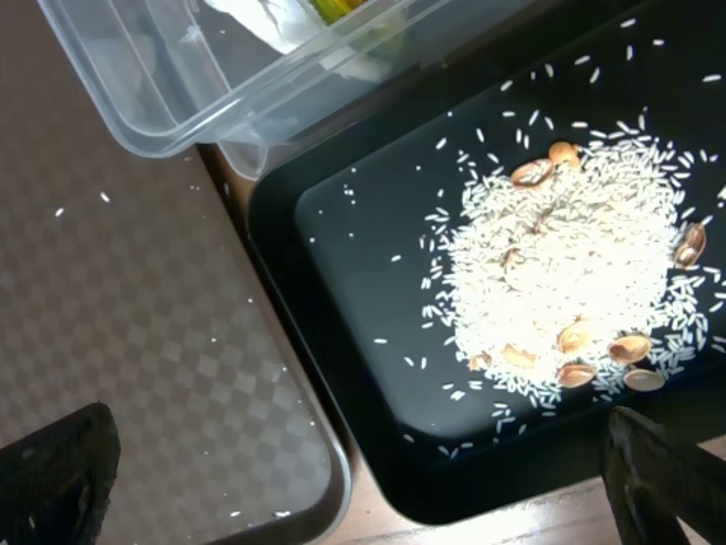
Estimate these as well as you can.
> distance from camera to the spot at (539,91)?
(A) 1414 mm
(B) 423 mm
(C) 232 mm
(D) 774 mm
C
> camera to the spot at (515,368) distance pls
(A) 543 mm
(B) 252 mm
B
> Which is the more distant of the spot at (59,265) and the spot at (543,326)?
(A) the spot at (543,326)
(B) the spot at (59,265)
B
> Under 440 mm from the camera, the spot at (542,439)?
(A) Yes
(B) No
A
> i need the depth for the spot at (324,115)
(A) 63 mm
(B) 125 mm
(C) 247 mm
C
